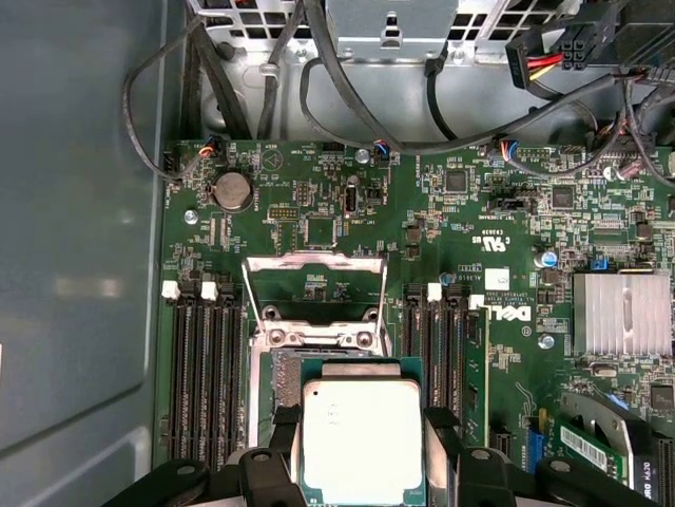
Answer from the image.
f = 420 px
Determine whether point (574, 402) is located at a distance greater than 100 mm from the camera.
yes
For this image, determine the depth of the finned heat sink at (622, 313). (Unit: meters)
0.210 m
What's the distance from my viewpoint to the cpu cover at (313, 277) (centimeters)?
22.8 cm
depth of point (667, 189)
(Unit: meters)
0.225 m
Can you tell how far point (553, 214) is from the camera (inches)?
8.9 in
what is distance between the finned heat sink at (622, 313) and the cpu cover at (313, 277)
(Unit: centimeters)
16.0 cm
